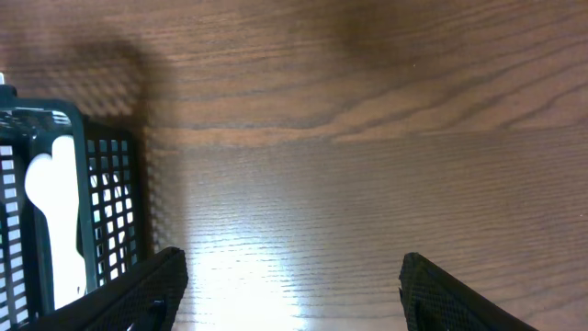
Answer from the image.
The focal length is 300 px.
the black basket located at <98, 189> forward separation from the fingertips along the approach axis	0.106 m
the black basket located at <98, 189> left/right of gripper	left
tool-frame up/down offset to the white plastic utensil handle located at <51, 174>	down by 0.047 m
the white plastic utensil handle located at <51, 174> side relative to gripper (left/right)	left
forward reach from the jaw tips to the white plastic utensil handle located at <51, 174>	0.163 m
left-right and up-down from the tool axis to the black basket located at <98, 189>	left by 0.134 m and down by 0.030 m
